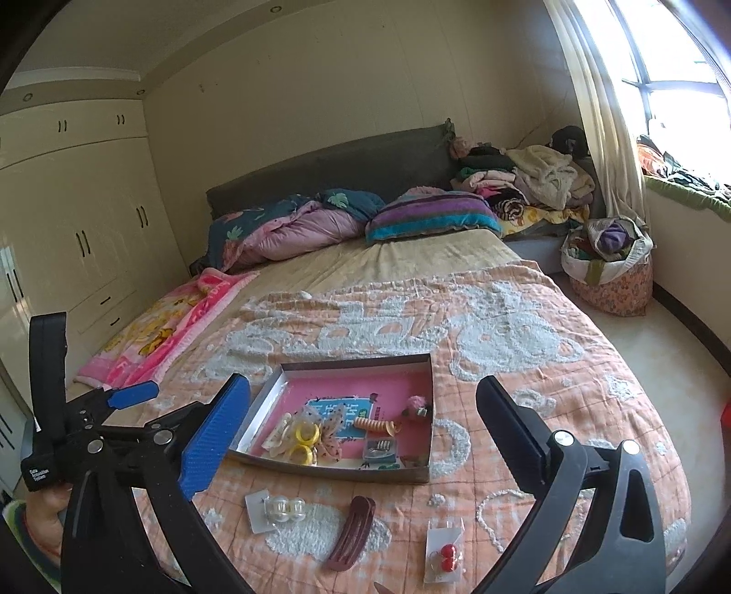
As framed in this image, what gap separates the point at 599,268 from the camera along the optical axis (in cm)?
101.3

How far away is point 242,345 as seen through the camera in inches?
28.31

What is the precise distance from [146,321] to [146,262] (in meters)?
1.521

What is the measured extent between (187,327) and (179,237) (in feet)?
7.670

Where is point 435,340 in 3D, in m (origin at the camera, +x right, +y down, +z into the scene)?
(0.147, 0.082, 0.561)

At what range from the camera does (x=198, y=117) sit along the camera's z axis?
197.7cm

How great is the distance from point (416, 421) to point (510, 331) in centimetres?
28.4

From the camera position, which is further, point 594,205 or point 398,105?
point 398,105

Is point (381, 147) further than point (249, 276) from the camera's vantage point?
Yes

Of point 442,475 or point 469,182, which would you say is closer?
point 442,475

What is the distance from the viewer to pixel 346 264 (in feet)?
3.702

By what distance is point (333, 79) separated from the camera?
1818 mm

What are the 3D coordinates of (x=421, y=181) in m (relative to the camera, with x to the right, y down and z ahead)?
(0.429, -0.878, 1.918)

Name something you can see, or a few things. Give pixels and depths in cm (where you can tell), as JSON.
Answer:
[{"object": "box", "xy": [356, 365], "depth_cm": 51.2}, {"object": "laundry bag", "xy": [608, 270]}, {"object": "card", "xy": [445, 555]}]

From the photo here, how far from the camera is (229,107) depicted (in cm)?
195.0

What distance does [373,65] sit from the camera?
172.2cm

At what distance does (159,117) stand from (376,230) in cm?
288.8

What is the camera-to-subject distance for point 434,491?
0.907 ft
